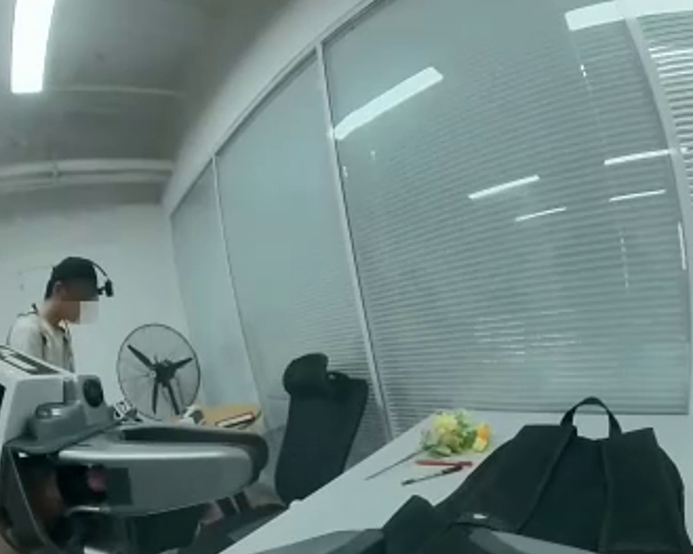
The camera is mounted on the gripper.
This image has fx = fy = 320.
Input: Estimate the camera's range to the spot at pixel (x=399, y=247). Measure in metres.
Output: 1.147 metres.
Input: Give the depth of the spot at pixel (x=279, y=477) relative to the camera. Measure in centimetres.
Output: 120.4 centimetres.
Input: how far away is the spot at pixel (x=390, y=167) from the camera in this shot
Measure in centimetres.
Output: 117.0 centimetres.
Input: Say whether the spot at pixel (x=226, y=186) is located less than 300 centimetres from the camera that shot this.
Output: Yes.
